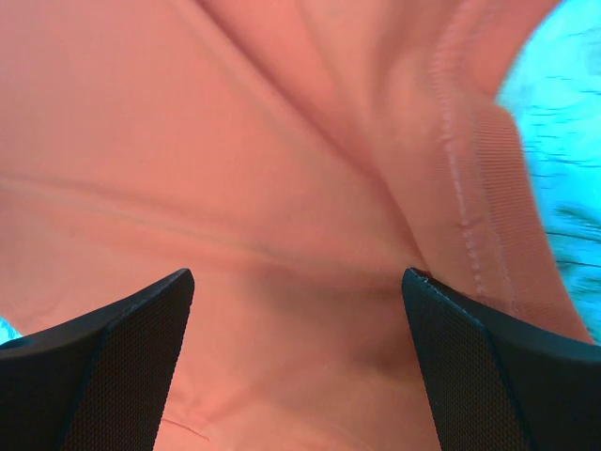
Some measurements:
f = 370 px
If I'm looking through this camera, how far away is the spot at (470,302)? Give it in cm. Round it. About 11 centimeters
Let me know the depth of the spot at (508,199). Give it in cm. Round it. About 12 centimeters
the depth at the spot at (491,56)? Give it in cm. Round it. About 13 centimeters
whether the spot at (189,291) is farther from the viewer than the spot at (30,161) Nope
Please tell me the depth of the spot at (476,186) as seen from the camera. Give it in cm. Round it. About 13 centimeters
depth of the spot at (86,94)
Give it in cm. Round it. About 27 centimeters
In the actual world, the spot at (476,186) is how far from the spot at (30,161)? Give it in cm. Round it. About 35 centimeters
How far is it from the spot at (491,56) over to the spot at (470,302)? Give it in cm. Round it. About 9 centimeters
